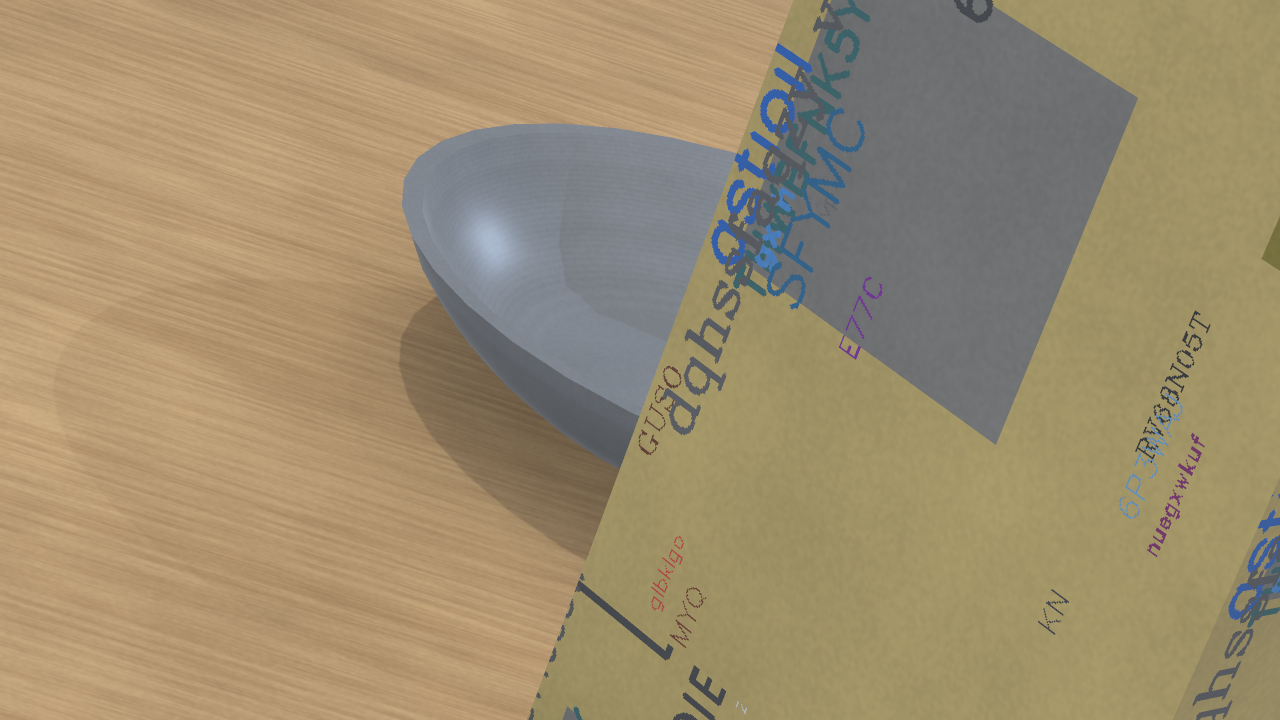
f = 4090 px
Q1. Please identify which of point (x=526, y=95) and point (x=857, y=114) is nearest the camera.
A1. point (x=857, y=114)

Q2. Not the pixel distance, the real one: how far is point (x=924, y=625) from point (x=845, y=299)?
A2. approximately 3.3 centimetres

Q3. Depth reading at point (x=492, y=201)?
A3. approximately 59.5 centimetres

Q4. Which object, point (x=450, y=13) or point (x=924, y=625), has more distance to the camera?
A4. point (x=450, y=13)

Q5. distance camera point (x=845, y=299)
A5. approximately 40.3 centimetres

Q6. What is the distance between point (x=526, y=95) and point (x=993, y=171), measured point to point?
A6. approximately 30.0 centimetres

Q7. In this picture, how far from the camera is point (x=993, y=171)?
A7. approximately 38.9 centimetres

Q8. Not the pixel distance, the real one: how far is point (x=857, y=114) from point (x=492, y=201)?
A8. approximately 20.0 centimetres

